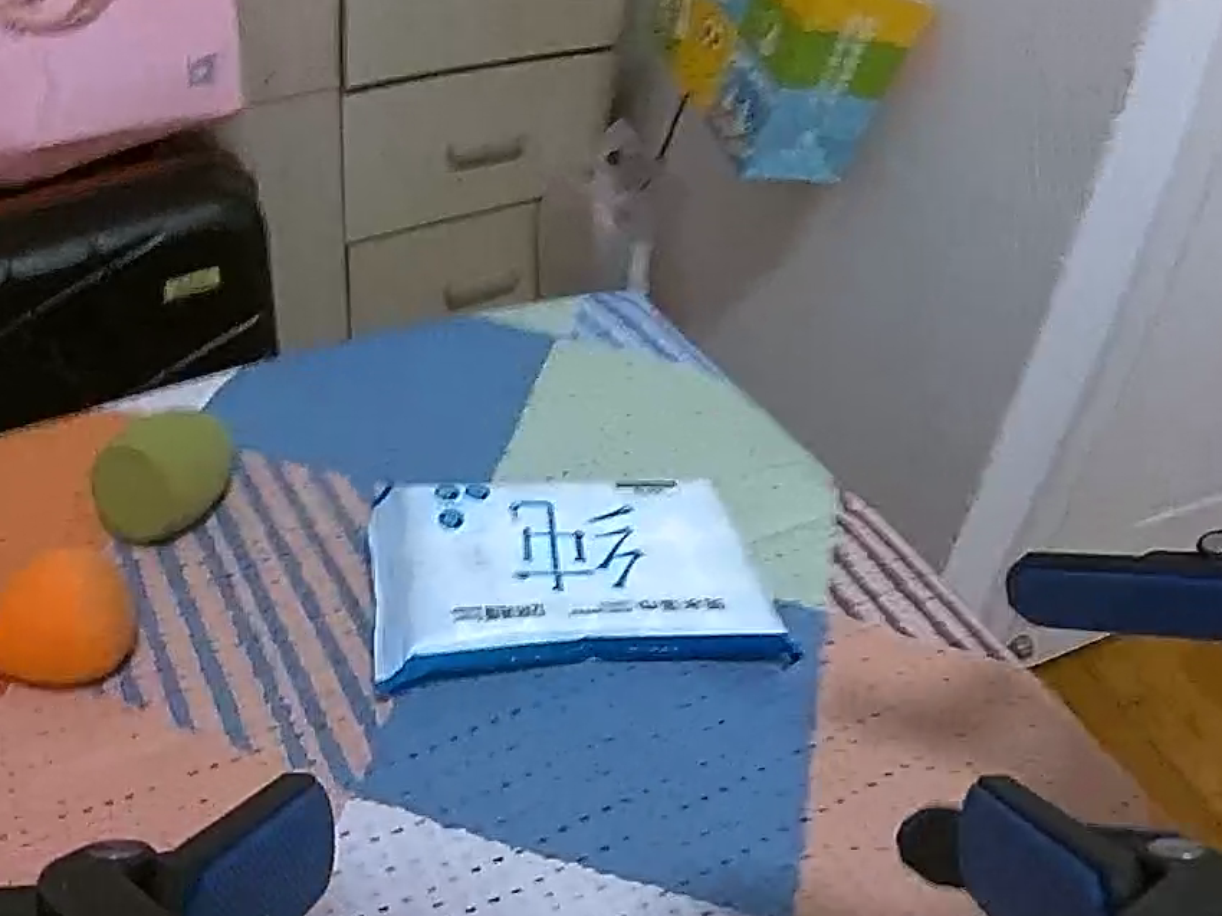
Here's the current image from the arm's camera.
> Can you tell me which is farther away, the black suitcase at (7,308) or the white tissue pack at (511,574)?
The black suitcase.
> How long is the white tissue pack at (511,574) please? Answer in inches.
4.7 in.
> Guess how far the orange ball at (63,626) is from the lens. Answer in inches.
10.7 in.
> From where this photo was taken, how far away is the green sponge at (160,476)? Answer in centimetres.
31.9 cm.
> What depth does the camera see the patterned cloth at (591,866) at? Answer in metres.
0.274 m.
